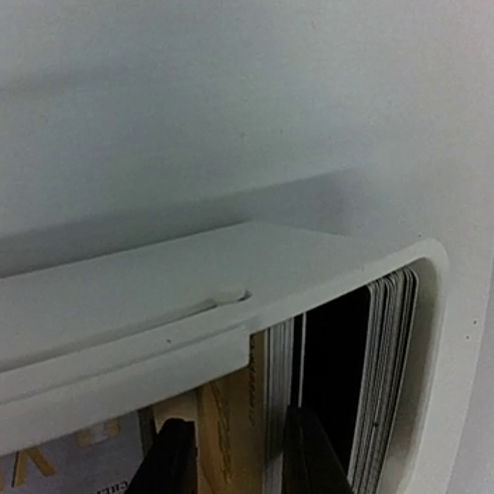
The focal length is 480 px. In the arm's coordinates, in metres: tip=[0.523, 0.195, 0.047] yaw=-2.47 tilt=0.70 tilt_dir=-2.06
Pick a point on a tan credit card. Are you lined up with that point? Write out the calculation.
Tan credit card: at (224, 452)
Going straight down, the gripper lands at: (226, 439)
Gap right in the picture: about 0.003 m
Gap up in the picture: about -0.009 m
Picture right, in the arm's axes = (cos(yaw), sin(yaw)) = (cos(-2.47), sin(-2.47)) = (-0.783, -0.622)
Picture up, in the arm's axes = (-sin(yaw), cos(yaw)) = (0.622, -0.783)
Move = gap right * picture right + gap up * picture up = 0.003 * (-0.783, -0.622) + (-0.009) * (0.622, -0.783) = (-0.008, 0.005) m
New position = tip + move = (0.523, 0.195) + (-0.008, 0.005) = (0.515, 0.200) m
Length of the move = sqrt((-0.008)^2 + 0.005^2) = 0.009 m
Lined up (within 0.02 m)? 0.009 < 0.02, so yes
